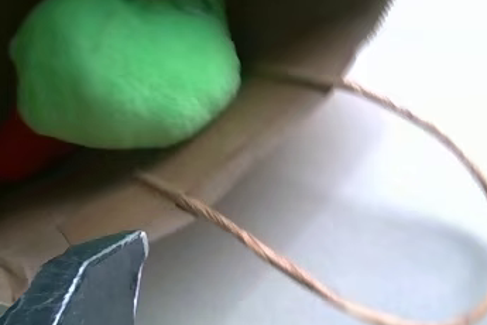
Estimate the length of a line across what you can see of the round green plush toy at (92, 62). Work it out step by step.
Actual span ≈ 8.5 cm
Opposite edges: (11, 62), (239, 62)
Span in the image = 239 - 11 = 228 px
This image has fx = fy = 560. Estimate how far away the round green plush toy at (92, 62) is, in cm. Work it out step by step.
Depth = focal length × actual span / span in the image = 560 × 8.5 / 228 = 20.9 cm
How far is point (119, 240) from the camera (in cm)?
9.0
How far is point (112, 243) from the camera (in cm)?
8.7
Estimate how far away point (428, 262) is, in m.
0.180
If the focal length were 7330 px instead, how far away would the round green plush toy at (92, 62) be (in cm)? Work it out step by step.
Depth = focal length × actual span / span in the image = 7330 × 8.5 / 228 = 273.3 cm
